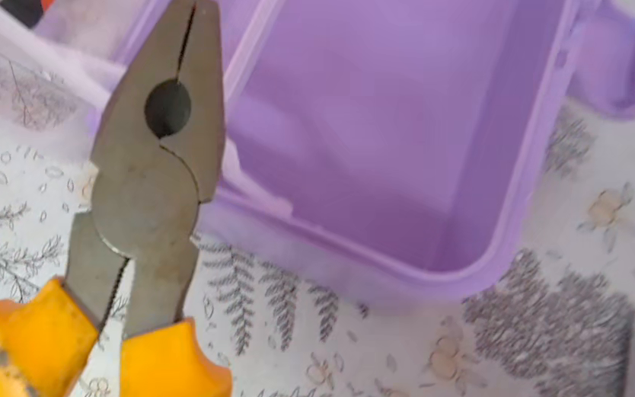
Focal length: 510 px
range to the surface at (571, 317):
25.3 centimeters
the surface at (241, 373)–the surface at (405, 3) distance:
20.5 centimeters
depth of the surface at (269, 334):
23.7 centimeters
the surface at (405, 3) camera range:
30.6 centimeters
